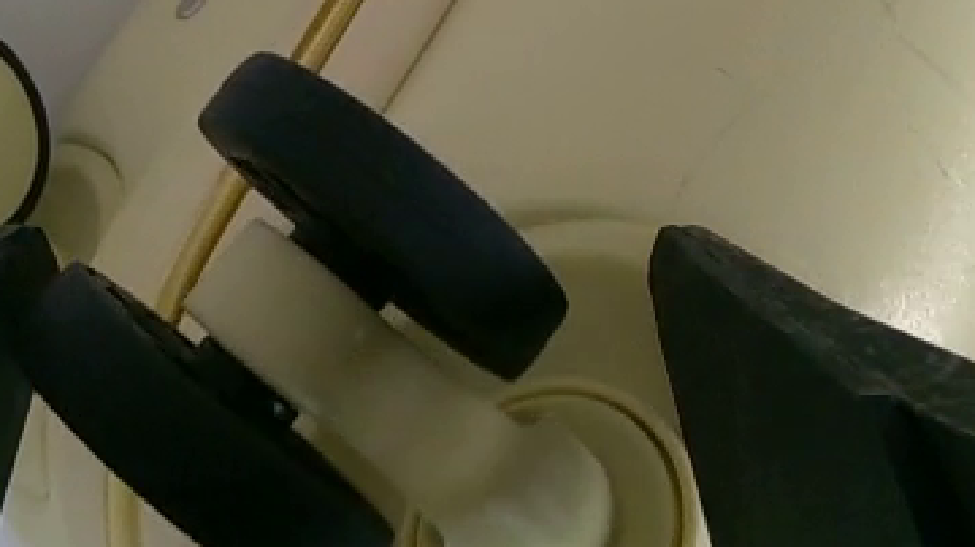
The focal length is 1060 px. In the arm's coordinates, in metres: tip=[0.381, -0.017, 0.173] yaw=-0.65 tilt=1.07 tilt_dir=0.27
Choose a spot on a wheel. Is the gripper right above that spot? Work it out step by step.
Wheel: pixel (377, 209)
Where the gripper would land: (347, 244)
Gap right in the image ~ -0.018 m (measured parallel to the ground, though from here the point appears right of the landing spot)
Gap up in the image ~ 0.010 m
Image right, in the arm's axes = (cos(yaw), sin(yaw)) = (cos(-0.65), sin(-0.65)) = (0.796, -0.605)
Image up, in the arm's axes = (-sin(yaw), cos(yaw)) = (0.605, 0.796)
Move = gap right * image right + gap up * image up = -0.018 * (0.796, -0.605) + 0.010 * (0.605, 0.796) = (-0.008, 0.019) m
Goal = tip + move = (0.381, -0.017) + (-0.008, 0.019) = (0.373, 0.002) m
Distance to move = sqrt((-0.008)**2 + 0.019**2) = 0.021 m
Lined up (within 0.02 m)? 0.021 >= 0.02, so no
